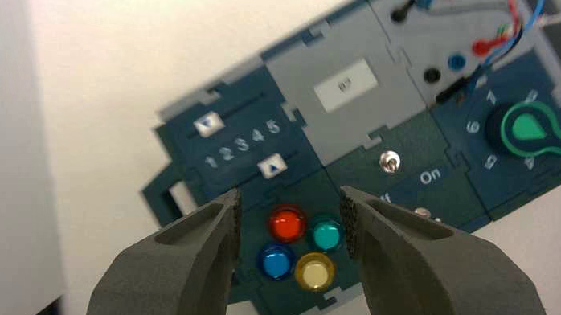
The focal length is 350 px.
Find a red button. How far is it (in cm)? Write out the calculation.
Location: (287, 223)
Edge pixels: (268, 224), (304, 224)
Span in the image = 304 − 268 = 36 px
Actual span ≈ 3.0 cm
Distance from the camera = focal length × actual span ÷ span in the image = 350 × 3.0 ÷ 36 = 29.2 cm
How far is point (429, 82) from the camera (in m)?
0.29
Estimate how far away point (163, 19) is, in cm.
38.2
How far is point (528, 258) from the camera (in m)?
0.37
